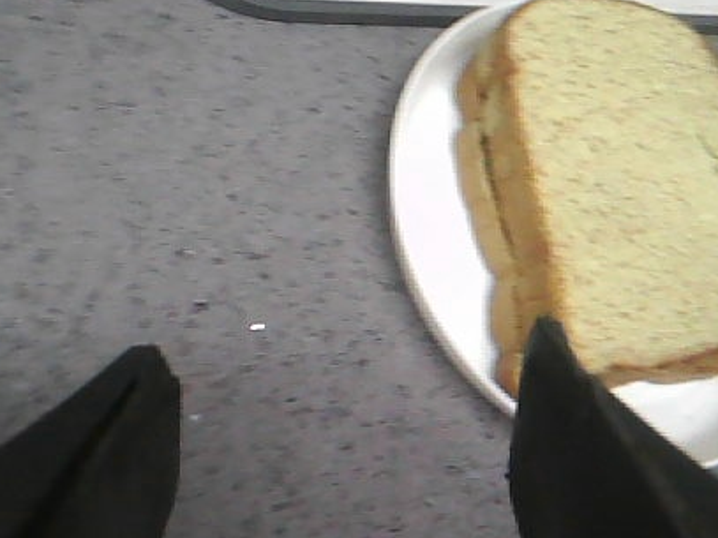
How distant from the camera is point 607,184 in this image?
27.9 cm

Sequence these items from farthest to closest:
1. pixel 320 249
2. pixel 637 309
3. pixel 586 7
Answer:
pixel 586 7
pixel 320 249
pixel 637 309

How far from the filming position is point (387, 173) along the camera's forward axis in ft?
0.995

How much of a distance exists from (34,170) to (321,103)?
100mm

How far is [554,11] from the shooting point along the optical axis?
0.302 m

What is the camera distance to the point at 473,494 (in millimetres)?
273

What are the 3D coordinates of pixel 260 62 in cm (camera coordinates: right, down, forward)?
(-3.5, -7.2, 30.0)

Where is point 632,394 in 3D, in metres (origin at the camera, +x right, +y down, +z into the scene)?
(0.093, 0.042, 0.297)

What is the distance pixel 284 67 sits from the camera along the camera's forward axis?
11.95 inches

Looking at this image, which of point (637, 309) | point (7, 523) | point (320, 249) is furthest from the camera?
point (320, 249)

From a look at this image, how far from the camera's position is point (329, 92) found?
12.08 inches

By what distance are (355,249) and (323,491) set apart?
78mm

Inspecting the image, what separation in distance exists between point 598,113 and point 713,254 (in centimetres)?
6.0

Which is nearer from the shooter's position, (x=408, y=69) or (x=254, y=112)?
(x=254, y=112)

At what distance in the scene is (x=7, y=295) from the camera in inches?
9.49

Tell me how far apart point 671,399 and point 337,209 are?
13.3 centimetres

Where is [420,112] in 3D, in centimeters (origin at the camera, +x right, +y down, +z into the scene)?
(2.2, -5.6, 30.7)

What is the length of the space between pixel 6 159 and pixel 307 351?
10.6 cm

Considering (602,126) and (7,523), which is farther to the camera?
(602,126)

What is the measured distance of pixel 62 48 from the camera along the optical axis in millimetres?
273

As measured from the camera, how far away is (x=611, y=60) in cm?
30.1

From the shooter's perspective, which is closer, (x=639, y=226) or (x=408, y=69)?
(x=639, y=226)

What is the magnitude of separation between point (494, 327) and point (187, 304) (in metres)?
0.100
